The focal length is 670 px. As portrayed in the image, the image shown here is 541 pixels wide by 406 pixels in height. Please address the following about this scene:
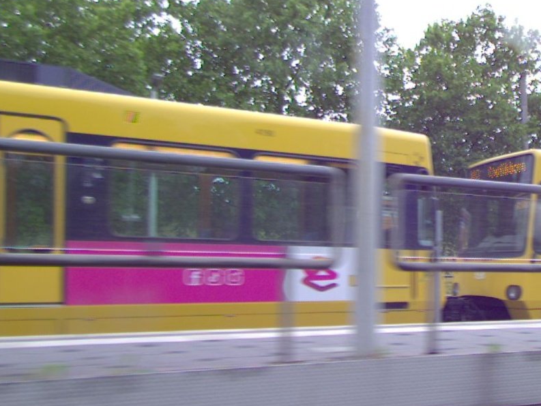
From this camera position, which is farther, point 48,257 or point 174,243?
point 174,243

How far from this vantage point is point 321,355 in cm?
313

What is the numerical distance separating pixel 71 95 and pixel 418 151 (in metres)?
4.57

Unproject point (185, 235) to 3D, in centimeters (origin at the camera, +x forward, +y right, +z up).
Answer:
(879, -101, -40)

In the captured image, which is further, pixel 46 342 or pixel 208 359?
pixel 46 342

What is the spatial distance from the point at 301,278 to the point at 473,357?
588 centimetres

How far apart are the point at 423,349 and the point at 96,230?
584cm

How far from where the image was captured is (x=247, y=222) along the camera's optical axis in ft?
29.5

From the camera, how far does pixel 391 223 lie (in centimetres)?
327

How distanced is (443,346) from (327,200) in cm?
104

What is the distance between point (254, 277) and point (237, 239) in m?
0.51

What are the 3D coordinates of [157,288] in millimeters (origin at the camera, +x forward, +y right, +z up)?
(8568, -1318, -999)

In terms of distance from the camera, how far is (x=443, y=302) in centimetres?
1109

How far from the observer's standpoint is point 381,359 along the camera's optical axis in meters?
3.10

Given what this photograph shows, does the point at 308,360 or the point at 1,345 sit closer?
the point at 308,360

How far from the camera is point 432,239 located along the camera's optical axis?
9.16 m

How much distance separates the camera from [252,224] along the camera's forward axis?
29.6 ft

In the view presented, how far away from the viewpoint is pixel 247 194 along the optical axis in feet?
29.8

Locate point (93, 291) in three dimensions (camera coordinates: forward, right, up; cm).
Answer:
(836, -198, -100)

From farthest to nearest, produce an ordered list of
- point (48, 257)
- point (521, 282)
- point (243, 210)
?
point (521, 282) > point (243, 210) > point (48, 257)

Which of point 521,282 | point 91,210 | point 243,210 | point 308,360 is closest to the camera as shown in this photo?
point 308,360

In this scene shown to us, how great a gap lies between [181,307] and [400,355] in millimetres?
5763

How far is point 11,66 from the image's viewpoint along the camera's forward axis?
8.80 meters
